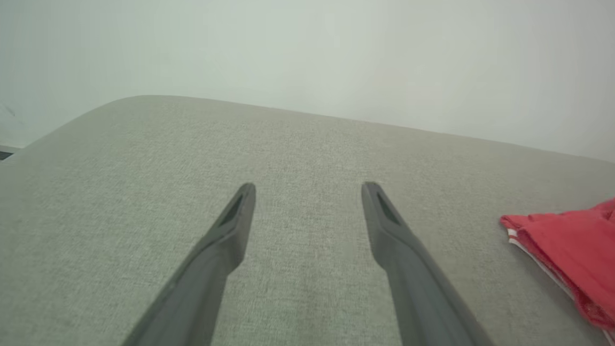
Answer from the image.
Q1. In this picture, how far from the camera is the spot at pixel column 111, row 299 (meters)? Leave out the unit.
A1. 0.161

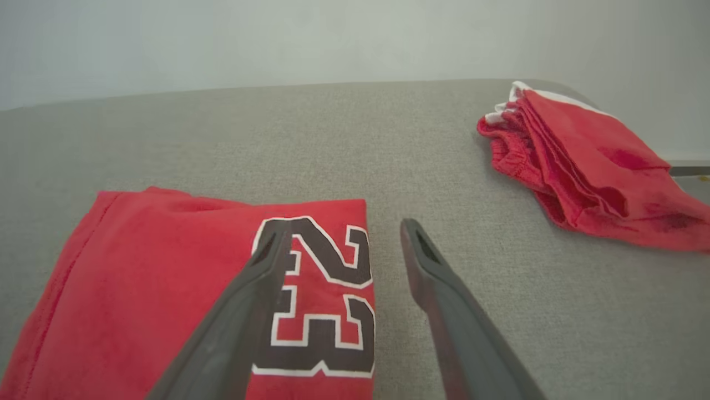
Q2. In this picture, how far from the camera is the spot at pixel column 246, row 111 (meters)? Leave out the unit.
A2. 0.347

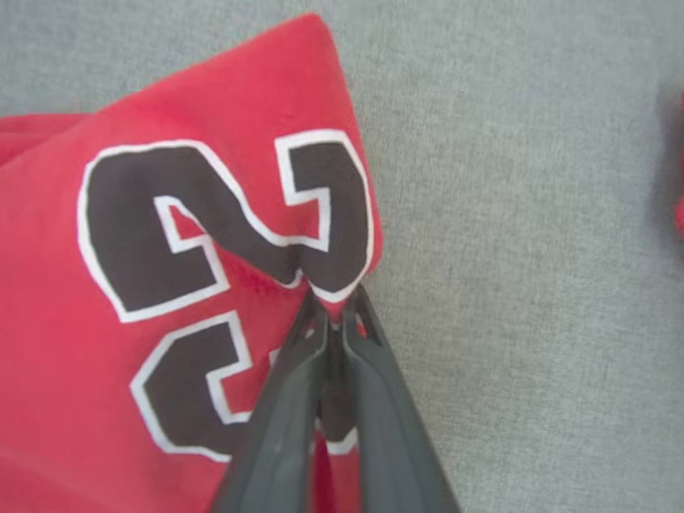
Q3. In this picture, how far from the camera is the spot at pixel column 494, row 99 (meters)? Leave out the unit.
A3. 0.160

